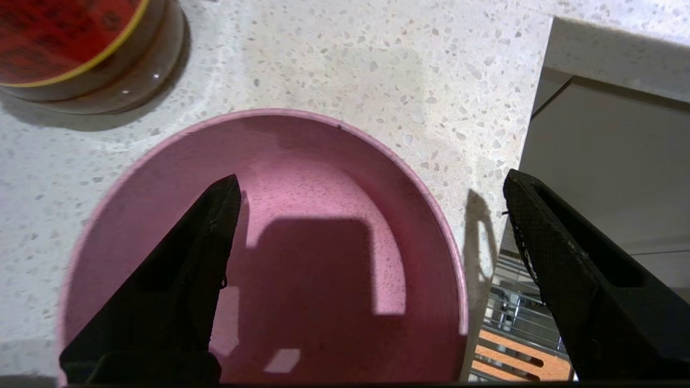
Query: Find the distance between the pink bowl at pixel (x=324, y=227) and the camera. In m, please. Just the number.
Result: 0.161
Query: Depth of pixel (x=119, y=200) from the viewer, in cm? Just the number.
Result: 12.2
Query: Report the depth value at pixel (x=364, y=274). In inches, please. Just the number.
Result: 6.2
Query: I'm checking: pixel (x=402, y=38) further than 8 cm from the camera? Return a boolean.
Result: True
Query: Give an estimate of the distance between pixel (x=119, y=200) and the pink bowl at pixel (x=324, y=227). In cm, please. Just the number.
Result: 8.1
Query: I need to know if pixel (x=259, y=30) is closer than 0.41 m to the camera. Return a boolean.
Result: True
